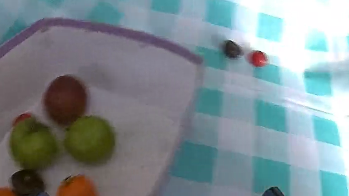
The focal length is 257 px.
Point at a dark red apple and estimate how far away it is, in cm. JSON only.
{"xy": [65, 99], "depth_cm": 30.9}
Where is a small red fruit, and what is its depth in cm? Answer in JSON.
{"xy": [257, 57], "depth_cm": 44.2}
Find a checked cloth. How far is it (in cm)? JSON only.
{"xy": [283, 112], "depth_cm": 38.7}
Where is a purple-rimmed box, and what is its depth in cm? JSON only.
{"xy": [116, 36], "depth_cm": 31.6}
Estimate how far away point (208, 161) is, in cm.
32.7
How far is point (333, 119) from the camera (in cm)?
38.6
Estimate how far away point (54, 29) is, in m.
0.332
